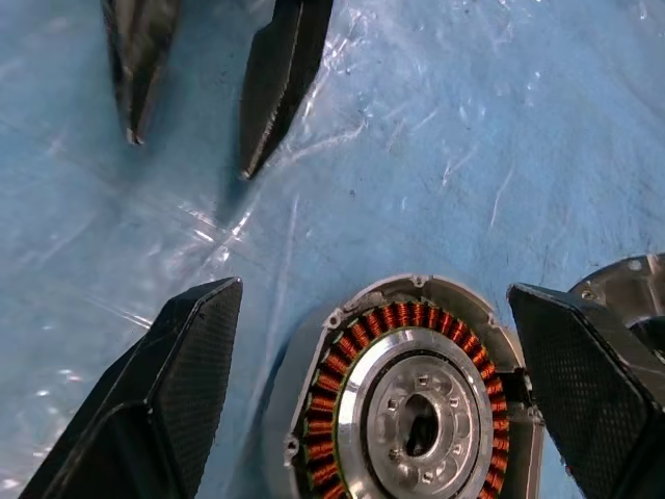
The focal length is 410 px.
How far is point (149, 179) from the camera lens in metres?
0.135

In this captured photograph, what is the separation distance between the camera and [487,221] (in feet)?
0.669

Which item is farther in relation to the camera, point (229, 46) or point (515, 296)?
point (229, 46)

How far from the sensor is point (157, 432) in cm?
6.0

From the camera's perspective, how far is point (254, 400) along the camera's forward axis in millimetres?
131

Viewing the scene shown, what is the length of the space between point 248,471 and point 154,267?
69mm

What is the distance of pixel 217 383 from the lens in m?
0.085

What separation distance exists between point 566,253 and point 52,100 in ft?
0.807

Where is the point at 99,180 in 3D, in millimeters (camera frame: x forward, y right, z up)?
(128, -72, 22)

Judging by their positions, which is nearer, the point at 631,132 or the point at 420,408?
the point at 420,408

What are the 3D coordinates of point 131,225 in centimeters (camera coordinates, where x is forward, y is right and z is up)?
(12.9, -6.2, 0.9)

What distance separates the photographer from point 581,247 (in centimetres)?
23.5

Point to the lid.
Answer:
(629,287)

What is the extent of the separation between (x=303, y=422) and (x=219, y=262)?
0.058m

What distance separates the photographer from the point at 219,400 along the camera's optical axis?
86mm

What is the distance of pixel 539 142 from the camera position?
0.244m

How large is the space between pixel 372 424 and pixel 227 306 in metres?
0.058
